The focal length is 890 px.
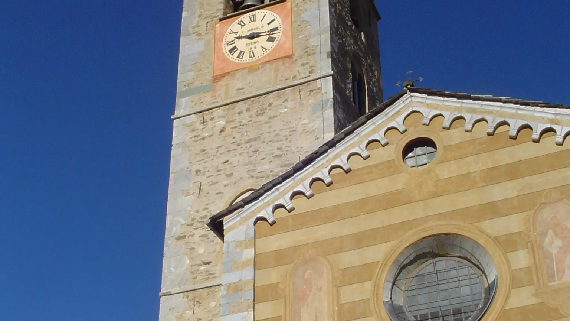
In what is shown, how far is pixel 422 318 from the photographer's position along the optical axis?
40.2 feet

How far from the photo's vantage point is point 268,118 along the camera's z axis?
68.1 feet

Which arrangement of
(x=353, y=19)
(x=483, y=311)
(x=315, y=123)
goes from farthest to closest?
1. (x=353, y=19)
2. (x=315, y=123)
3. (x=483, y=311)

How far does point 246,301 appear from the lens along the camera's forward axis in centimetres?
1299

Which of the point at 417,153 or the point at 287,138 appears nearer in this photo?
the point at 417,153

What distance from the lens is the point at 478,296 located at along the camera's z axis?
1211 centimetres

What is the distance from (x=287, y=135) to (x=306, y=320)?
8313mm

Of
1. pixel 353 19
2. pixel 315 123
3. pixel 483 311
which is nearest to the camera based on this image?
pixel 483 311

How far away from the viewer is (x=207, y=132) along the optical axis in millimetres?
21281

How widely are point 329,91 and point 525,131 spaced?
827 centimetres

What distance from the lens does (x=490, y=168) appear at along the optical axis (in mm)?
12547

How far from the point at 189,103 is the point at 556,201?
1195 cm

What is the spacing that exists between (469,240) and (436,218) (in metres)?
0.56

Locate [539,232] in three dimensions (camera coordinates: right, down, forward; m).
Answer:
(3.39, 0.95, 11.80)

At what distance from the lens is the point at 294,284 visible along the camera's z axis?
12859 mm

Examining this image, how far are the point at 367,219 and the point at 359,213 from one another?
178mm

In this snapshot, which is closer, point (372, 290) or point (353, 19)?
point (372, 290)

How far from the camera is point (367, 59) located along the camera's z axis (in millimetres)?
24547

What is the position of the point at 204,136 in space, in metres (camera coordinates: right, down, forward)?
(-1.93, -0.57, 21.25)

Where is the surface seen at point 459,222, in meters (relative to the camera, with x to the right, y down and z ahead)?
(2.43, 0.86, 12.30)

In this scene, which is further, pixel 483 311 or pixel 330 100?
pixel 330 100

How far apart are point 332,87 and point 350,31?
3.42m

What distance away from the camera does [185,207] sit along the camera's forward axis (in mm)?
20250
